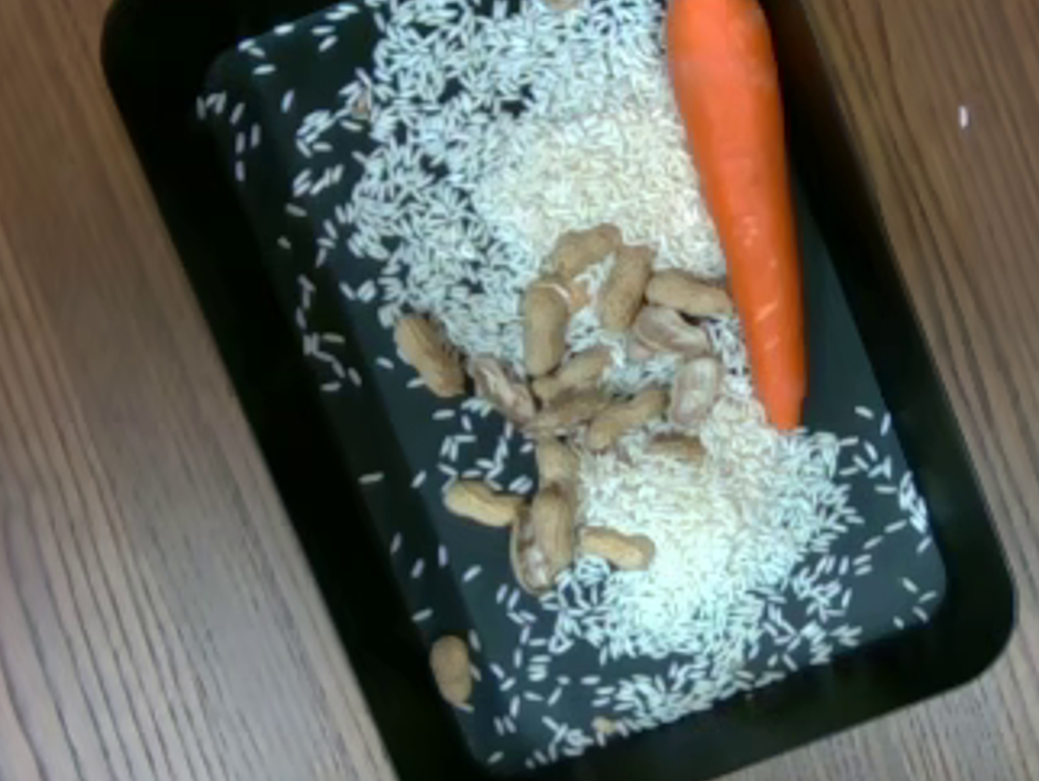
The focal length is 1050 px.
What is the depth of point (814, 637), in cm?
34.1
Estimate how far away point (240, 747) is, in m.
0.35
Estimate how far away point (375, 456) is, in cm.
33.6
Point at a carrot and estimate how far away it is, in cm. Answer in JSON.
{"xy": [721, 50], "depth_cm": 29.6}
